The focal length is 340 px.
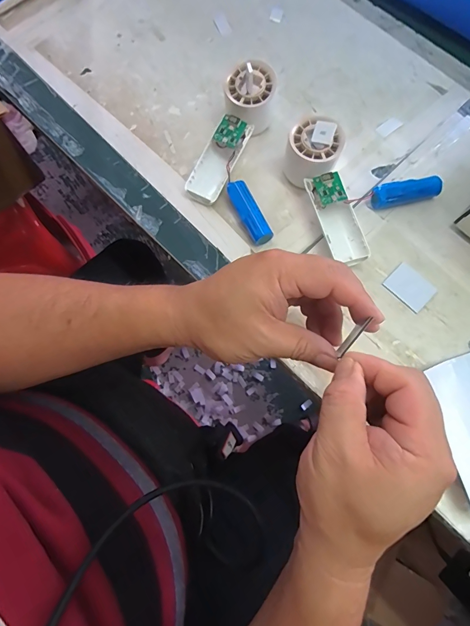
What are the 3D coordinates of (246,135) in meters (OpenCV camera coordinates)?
(0.013, -0.197, 0.380)

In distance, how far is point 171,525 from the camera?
0.320 meters

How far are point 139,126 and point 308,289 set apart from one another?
32.0 centimetres

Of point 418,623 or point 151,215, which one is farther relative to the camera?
point 418,623

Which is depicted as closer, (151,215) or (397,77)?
(151,215)

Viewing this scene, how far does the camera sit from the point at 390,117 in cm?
41.6

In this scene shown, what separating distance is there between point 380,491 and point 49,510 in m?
0.213

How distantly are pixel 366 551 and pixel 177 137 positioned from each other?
1.413 ft

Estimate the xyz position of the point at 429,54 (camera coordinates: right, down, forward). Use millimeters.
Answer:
(250, -332, 441)

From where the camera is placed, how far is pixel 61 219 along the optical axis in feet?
3.362

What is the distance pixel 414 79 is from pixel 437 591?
2.970 feet

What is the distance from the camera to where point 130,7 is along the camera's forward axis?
462 mm

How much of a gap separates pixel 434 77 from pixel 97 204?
1.042m

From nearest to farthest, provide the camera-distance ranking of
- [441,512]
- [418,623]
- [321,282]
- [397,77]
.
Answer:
[321,282]
[441,512]
[397,77]
[418,623]

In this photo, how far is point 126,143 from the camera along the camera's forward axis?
406 mm

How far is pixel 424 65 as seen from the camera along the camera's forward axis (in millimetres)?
435

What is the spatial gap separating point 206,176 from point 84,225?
932 millimetres

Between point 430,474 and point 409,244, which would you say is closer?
point 430,474

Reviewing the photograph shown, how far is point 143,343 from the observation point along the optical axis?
274 millimetres

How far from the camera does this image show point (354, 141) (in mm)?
403

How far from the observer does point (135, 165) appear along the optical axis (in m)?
0.398

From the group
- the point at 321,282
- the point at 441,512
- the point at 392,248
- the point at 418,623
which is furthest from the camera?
the point at 418,623

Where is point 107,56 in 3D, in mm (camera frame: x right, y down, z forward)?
(-163, -327, 438)
